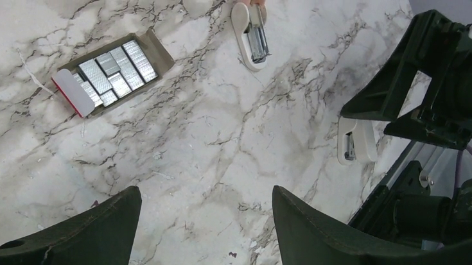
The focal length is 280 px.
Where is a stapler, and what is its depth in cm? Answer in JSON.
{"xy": [249, 15], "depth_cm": 27.7}
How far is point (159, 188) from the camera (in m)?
0.238
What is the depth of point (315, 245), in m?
0.085
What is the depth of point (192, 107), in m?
0.258
